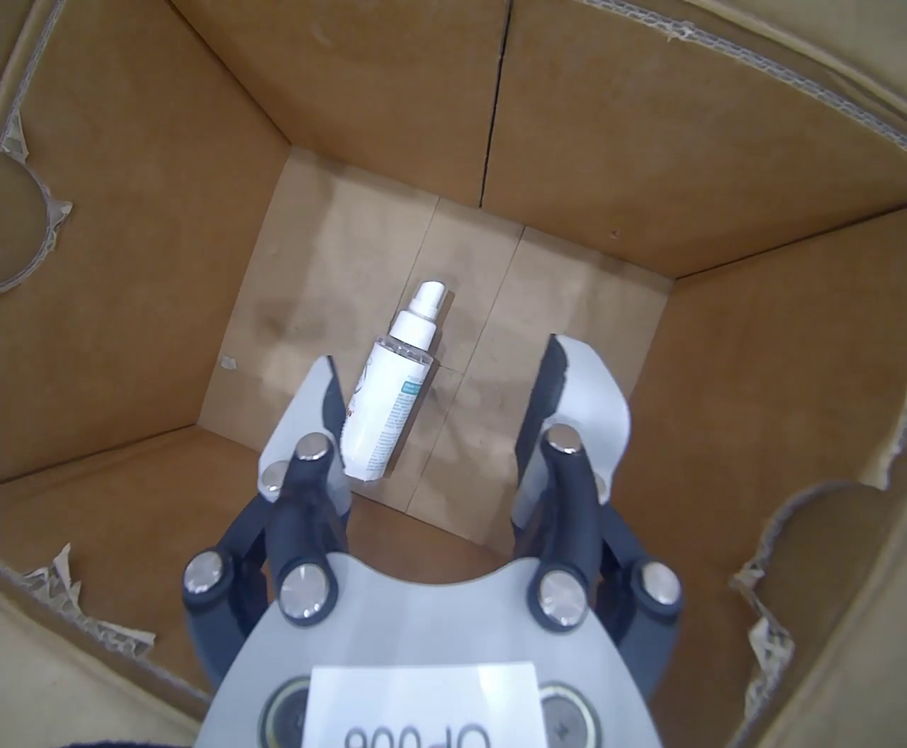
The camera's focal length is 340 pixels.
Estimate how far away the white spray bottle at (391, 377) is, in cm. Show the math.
Real size ~ 3.6 cm
Edge pixels: (365, 366), (419, 389)
Apparent size = sqrt((419 - 365)**2 + (389 - 366)**2) = 59 px
Depth = focal length * real size / apparent size = 340 * 3.6 / 59 = 20.7 cm
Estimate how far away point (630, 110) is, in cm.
11.0
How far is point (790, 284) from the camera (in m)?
0.135
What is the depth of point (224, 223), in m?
0.206
